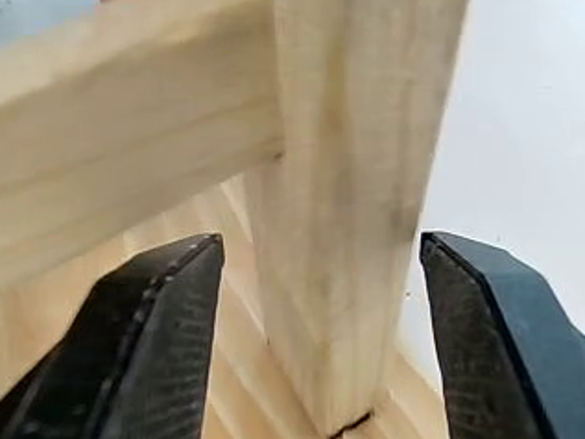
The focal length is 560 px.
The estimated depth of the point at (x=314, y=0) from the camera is 7cm.
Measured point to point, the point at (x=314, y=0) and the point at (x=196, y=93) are 2cm apart.
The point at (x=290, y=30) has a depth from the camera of 8cm.
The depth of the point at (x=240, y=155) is 9cm.
